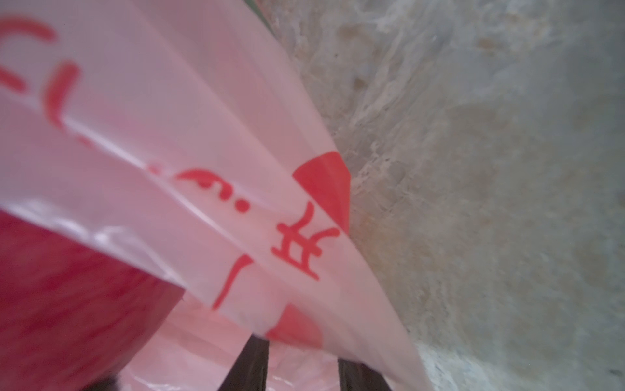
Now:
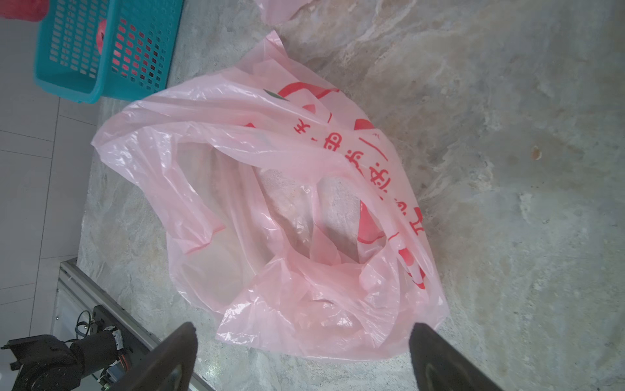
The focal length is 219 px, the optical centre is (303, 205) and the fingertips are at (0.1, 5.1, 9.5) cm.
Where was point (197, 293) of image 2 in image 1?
out of view
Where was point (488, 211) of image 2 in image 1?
[540, 115]
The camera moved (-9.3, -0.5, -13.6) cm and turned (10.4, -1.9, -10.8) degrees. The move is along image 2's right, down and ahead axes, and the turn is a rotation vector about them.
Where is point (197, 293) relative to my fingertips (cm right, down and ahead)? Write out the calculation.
Match in image 1: out of view, so can't triangulate
Depth ≈ 24.6 cm
Right of the camera ≈ -11.9 cm
Down from the camera ≈ 9.2 cm
From the fingertips = (right, down, depth) - fingertips = (-11.9, 9.2, 24.6) - (0.1, 5.1, 9.5) = (-12.0, 4.1, 15.1) cm
Between the fingers? no
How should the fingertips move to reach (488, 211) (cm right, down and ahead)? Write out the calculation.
Match in image 1: (540, 115)
Lens distortion: small
Without the rotation = (540, 115) rotated by (-10.4, 1.9, 10.8) degrees = (556, 201)
Shift in x = 556 - 488 = 68 px
Pixels from centre = 556 - 303 = 253 px
Depth = (focal length × move right - pixels from centre × move ahead) / shift = (219 × (-9.3) - 253 × (-13.6)) / 68 = (-2036.7 - (-3440.8)) / 68 = 1404.1 / 68 = 20.6 cm
Right of the camera = (x - centre x) × depth / focal length = (488 - 303) × 20.6 / 219 = 17.4 cm
Down from the camera = (y - centre y) × depth / focal length = (211 - 205) × 20.6 / 219 = 0.6 cm
From the fingertips = (right, down, depth) - fingertips = (17.4, 0.6, 20.6) - (0.1, 5.1, 9.5) = (17.3, -4.5, 11.1) cm
Between the fingers? no
